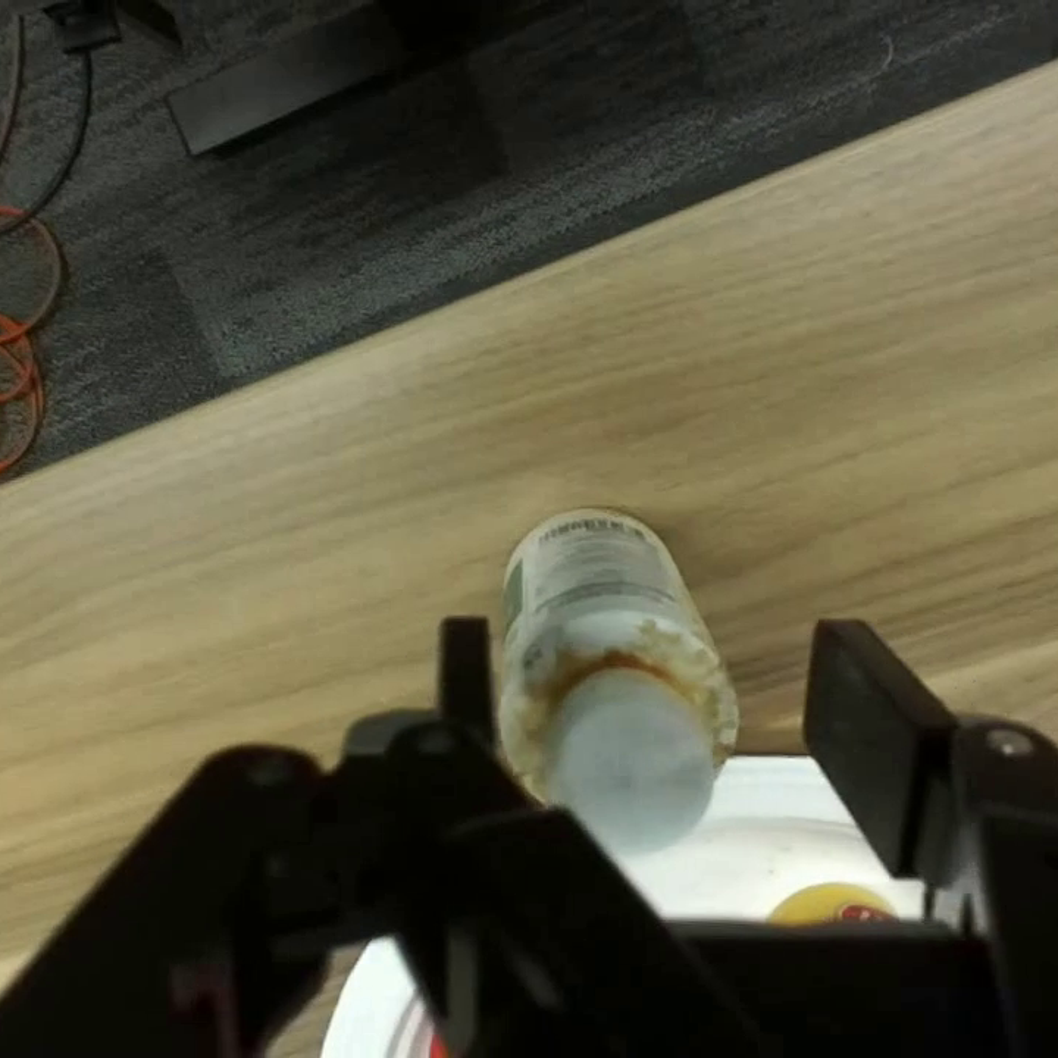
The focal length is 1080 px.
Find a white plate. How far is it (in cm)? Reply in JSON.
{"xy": [778, 842], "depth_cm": 27.2}
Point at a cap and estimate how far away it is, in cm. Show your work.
Pixel: (626, 744)
Endpoints: (563, 701), (699, 820)
Size in pixels = √((699 − 563)² + (820 − 701)²) = 181 px
Real size ≈ 2.8 cm
Distance = focal length × real size ÷ size in pixels = 1080 × 2.8 ÷ 181 = 16.7 cm
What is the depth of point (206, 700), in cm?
27.5
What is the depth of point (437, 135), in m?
1.217
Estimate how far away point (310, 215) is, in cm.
125.3
